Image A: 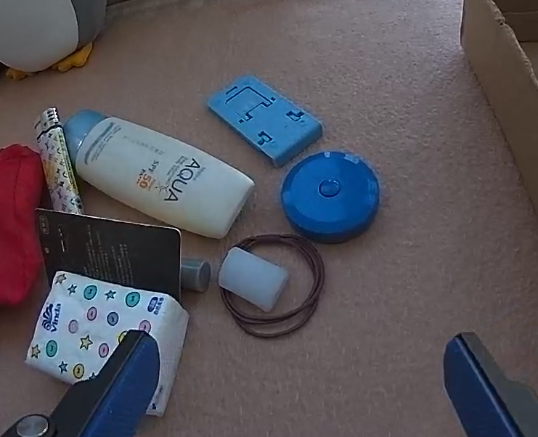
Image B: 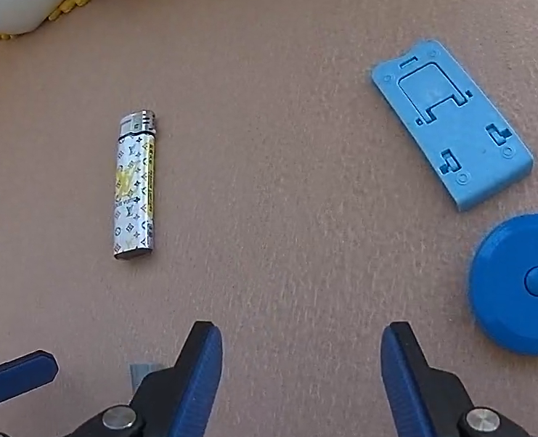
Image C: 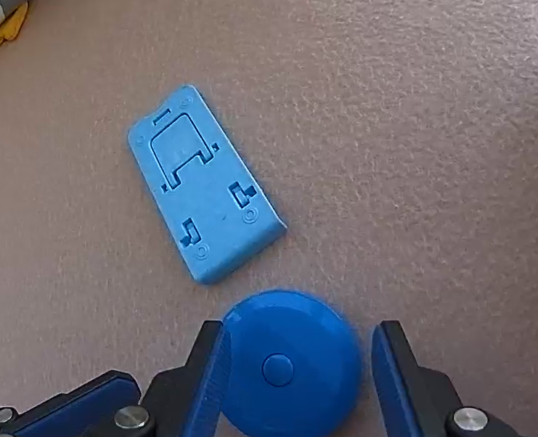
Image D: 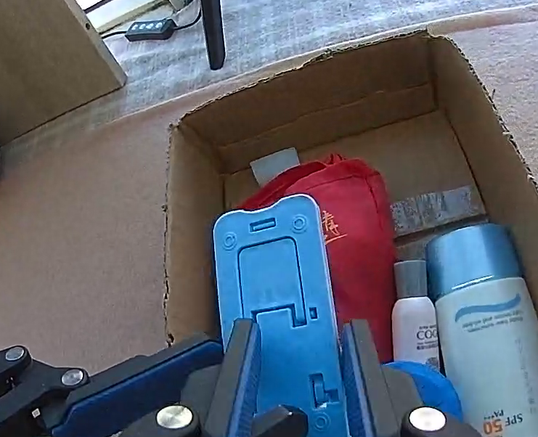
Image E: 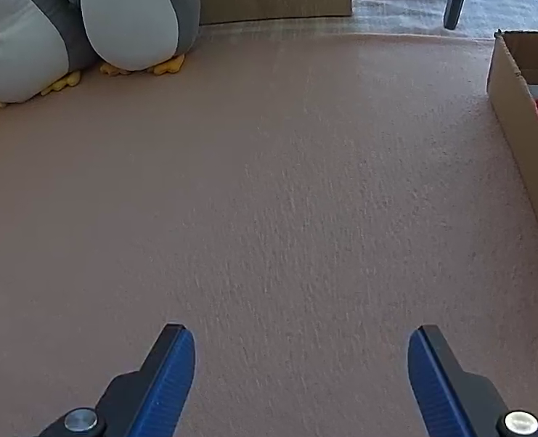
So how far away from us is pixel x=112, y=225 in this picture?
334 mm.
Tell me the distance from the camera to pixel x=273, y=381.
244 mm.
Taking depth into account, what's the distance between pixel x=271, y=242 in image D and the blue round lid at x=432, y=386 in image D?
91 mm.
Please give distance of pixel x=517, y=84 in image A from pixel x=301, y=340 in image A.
162 mm.
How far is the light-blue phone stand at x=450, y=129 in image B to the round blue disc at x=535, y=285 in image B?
70 mm.
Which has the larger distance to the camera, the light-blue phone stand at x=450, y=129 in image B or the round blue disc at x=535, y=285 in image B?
The light-blue phone stand.
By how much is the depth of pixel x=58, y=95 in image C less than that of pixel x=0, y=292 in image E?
100 mm.
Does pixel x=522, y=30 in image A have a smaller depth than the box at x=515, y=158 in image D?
No.
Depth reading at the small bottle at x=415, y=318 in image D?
184 mm.
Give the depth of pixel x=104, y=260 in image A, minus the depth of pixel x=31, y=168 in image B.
-64 mm.
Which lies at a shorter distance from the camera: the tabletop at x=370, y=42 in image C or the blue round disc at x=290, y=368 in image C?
The blue round disc.
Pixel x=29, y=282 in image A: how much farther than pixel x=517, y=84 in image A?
35 mm.
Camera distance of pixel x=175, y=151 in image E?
373 mm.
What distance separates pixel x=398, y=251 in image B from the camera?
167 mm.
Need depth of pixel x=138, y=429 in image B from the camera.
75 mm.
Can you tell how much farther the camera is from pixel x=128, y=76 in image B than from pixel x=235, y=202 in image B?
63 mm.
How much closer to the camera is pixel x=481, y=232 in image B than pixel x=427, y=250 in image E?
122 mm.
